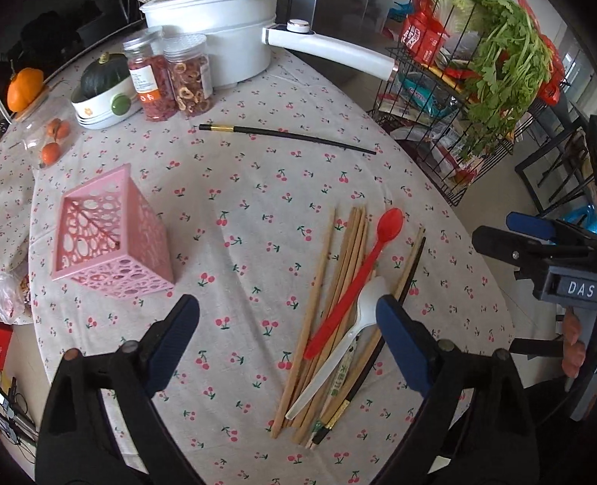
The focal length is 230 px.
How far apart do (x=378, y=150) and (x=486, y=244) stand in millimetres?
228

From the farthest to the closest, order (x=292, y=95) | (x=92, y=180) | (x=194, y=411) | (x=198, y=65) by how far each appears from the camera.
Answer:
(x=292, y=95) > (x=198, y=65) > (x=194, y=411) > (x=92, y=180)

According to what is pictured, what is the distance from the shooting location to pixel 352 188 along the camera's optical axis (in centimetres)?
27.1

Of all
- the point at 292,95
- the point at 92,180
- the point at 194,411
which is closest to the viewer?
the point at 92,180

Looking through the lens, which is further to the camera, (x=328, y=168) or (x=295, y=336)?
(x=328, y=168)

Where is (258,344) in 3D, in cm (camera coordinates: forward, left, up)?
(19.2, 3.5, -9.1)

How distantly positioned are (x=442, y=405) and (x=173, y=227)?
0.841 ft

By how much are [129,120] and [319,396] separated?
45.7cm

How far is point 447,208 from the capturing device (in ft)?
0.913

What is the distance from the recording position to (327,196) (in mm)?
262

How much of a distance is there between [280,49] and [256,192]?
1.315 ft

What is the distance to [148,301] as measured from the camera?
190 millimetres

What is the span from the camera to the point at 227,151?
268 mm

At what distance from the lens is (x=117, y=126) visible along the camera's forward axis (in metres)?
0.262

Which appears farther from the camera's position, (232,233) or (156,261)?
(232,233)

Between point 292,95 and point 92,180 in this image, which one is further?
point 292,95

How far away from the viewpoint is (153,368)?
0.060 metres

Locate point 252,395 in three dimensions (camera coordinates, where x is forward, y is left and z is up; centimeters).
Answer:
(17.3, 3.9, -13.7)

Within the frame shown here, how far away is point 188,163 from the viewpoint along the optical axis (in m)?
0.254

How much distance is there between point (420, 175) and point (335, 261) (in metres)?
0.186

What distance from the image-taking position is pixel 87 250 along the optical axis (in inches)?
5.48

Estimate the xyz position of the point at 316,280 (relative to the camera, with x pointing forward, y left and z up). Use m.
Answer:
(0.220, -0.017, -0.036)

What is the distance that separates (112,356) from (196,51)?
12.35 inches
